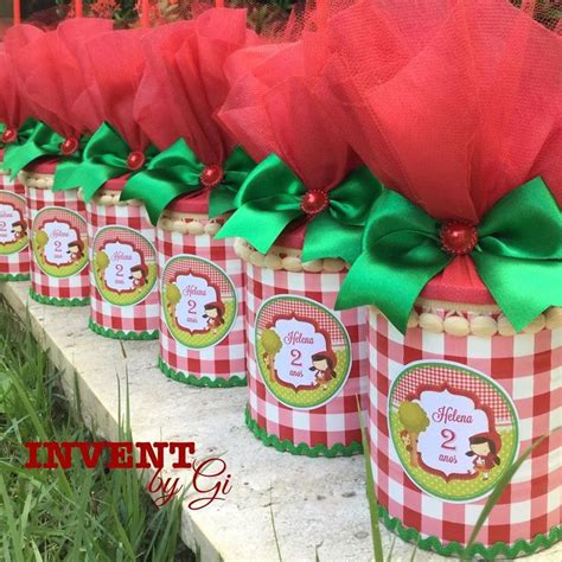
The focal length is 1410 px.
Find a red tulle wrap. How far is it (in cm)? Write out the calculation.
Location: (191, 82)
Endpoints: (166, 147), (209, 10)
Size in pixels = √((209 - 166)² + (147 - 10)²) = 144 px
Physical size ≈ 7.3 cm
Distance from the camera = focal length · physical size / size in pixels = 1410 · 7.3 / 144 = 71.5 cm
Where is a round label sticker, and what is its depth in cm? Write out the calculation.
Location: (452, 429)
Endpoints: (412, 363), (490, 491)
Size in pixels = √((490 - 412)² + (491 - 363)²) = 150 px
Physical size ≈ 5.8 cm
Distance from the camera = focal length · physical size / size in pixels = 1410 · 5.8 / 150 = 54.5 cm
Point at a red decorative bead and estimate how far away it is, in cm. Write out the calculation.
Location: (458, 237)
Endpoints: (439, 234), (477, 241)
Size in pixels = √((477 - 439)² + (241 - 234)²) = 39 px
Physical size ≈ 1.5 cm
Distance from the camera = focal length · physical size / size in pixels = 1410 · 1.5 / 39 = 54.2 cm
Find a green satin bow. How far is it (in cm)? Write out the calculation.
Location: (285, 208)
Endpoints: (236, 205), (368, 215)
Size in pixels = √((368 - 236)² + (215 - 205)²) = 132 px
Physical size ≈ 5.8 cm
Distance from the camera = focal length · physical size / size in pixels = 1410 · 5.8 / 132 = 62.0 cm
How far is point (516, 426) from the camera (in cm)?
54.0
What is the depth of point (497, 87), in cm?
51.6
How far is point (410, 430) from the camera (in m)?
0.554
